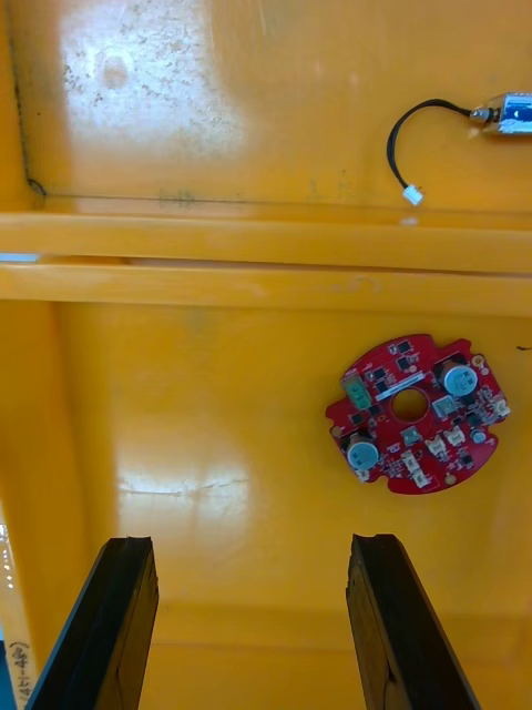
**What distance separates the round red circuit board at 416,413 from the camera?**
24.4 centimeters

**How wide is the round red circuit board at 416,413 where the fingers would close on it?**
9.0 centimeters

